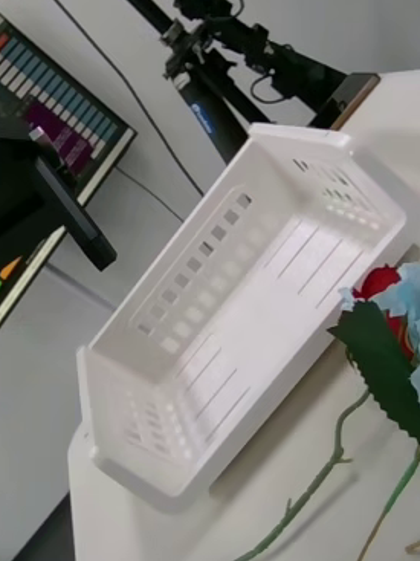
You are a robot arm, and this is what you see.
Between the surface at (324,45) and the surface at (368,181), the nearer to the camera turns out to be the surface at (368,181).
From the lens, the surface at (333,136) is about 53.1 cm away.
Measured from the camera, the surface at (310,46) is 235.3 cm away.
